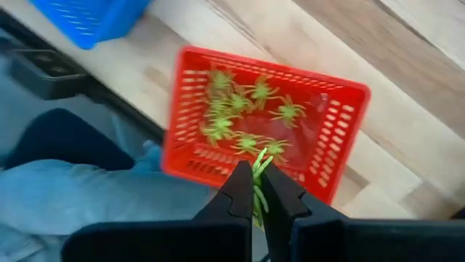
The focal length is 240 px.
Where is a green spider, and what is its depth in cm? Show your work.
Location: (262, 92)
Endpoints: (255, 82), (269, 99)
Apparent span = √((269 − 255)² + (99 − 82)²) = 22 px
True span ≈ 2.2 cm
Depth = focal length × true span / apparent span = 240 × 2.2 / 22 = 24.0 cm
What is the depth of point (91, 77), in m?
0.263
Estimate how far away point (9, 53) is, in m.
0.213
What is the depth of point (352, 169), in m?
0.254
